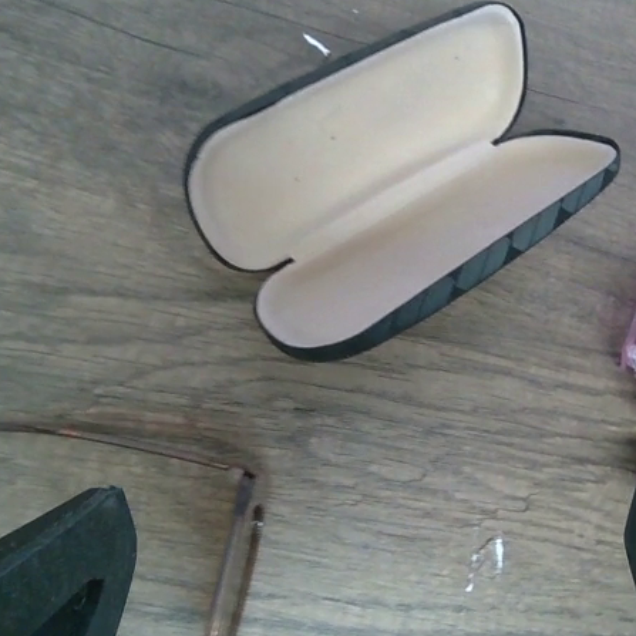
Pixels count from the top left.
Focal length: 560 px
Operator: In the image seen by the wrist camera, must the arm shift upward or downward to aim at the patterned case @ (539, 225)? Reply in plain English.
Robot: In my own camera frame, to point at the patterned case @ (539, 225) I have to go up.
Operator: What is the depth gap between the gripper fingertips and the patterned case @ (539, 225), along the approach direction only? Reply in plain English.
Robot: The along-axis distance from the fingertips to the patterned case @ (539, 225) works out to 124 millimetres.
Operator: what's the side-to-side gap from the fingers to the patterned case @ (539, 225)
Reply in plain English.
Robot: I need to move sideways to line up with the patterned case @ (539, 225), and the move is 58 millimetres right.
